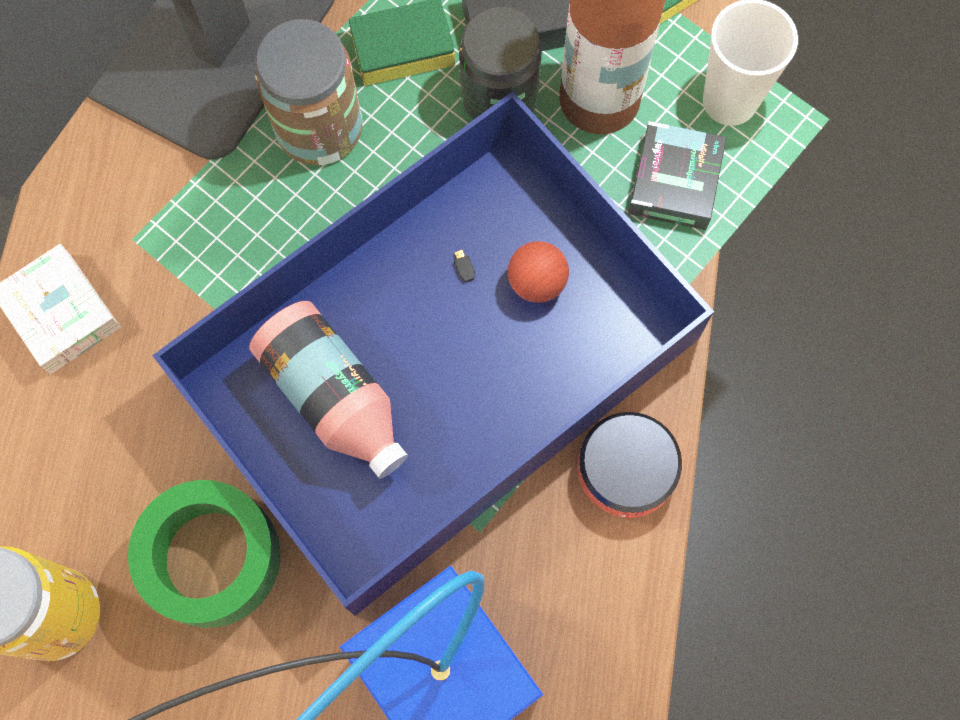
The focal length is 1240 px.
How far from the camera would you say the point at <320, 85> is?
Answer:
Around 1018 mm
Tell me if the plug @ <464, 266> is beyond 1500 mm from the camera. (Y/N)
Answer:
N
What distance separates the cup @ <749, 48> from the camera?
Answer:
Around 1109 mm
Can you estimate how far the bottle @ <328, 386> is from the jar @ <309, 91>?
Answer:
Around 243 mm
